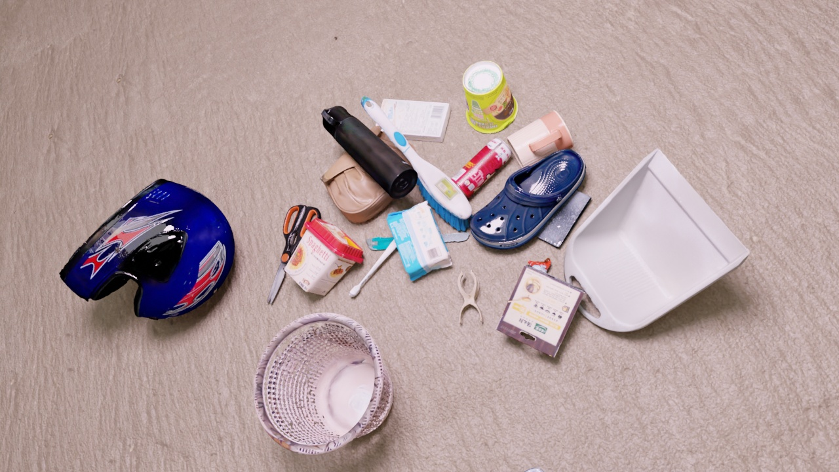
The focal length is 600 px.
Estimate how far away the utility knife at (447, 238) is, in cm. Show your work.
Opposite edges: (366, 244), (468, 238)
True size across the line of sight ≈ 20.6 cm
Size in the image = √((468 − 366)² + (244 − 238)²) = 102 px
Distance from the camera = focal length × true size / size in the image = 600 × 20.6 / 102 = 121.2 cm
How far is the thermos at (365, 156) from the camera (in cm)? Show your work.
Opposite edges: (327, 108), (410, 192)
True size across the line of sight ≈ 23.0 cm
Size in the image = √((410 − 327)² + (192 − 108)²) = 118 px
Distance from the camera = focal length × true size / size in the image = 600 × 23.0 / 118 = 116.9 cm
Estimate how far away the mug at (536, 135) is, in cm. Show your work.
Opposite edges: (514, 154), (568, 128)
True size across the line of sight ≈ 11.7 cm
Size in the image = √((568 − 514)² + (154 − 128)²) = 60 px
Distance from the camera = focal length × true size / size in the image = 600 × 11.7 / 60 = 117.0 cm
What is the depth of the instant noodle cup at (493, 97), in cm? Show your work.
Opposite edges: (489, 61), (489, 133)
True size across the line of sight ≈ 14.9 cm
Size in the image = 133 − 61 = 72 px
Distance from the camera = focal length × true size / size in the image = 600 × 14.9 / 72 = 124.2 cm
